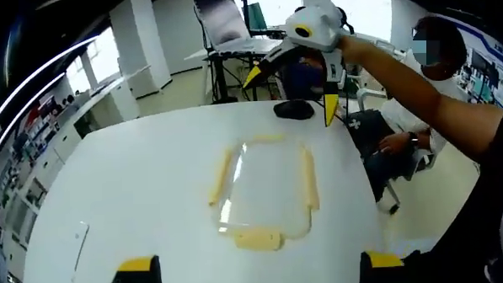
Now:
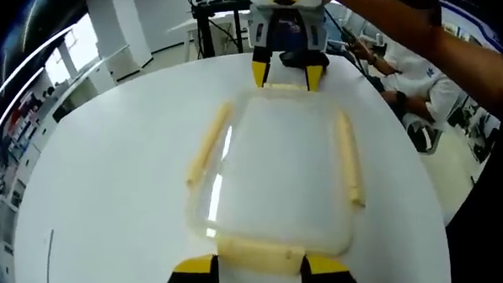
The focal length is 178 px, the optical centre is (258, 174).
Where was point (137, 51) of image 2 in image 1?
[157, 74]
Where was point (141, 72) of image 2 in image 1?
[161, 93]
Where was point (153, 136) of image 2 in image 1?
[179, 169]
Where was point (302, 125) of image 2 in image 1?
[278, 170]
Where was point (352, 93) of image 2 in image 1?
[325, 140]
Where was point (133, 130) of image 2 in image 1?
[163, 162]
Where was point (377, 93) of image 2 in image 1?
[349, 139]
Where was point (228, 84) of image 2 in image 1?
[233, 133]
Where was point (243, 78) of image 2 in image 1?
[245, 128]
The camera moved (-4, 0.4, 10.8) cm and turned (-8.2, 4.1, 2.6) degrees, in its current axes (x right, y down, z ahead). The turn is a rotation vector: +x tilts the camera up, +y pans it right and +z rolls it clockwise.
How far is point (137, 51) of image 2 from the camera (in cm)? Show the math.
In image 1: (157, 74)
Lens distortion: too large to triangulate
Depth by eye ≈ 234.9 cm
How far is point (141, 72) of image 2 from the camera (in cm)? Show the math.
In image 1: (161, 93)
Lens distortion: too large to triangulate
Depth by eye ≈ 255.3 cm
